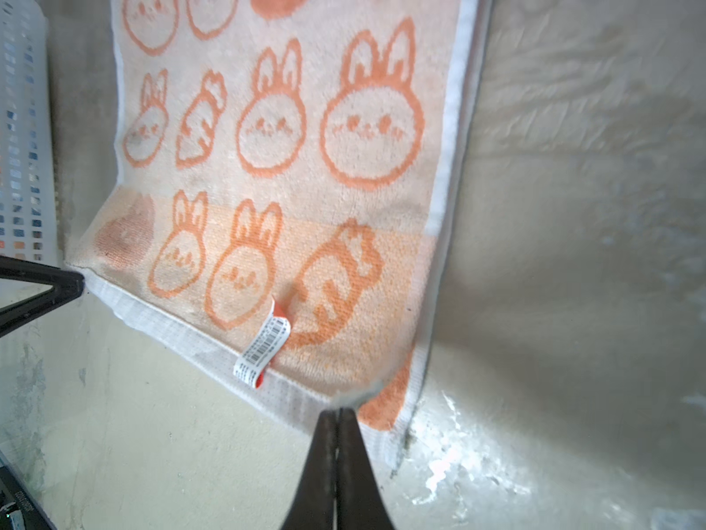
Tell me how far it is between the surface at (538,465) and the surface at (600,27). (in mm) 145 mm
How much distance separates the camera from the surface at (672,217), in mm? 98 mm
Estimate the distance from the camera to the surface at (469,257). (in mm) 122 mm
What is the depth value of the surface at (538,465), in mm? 114 mm
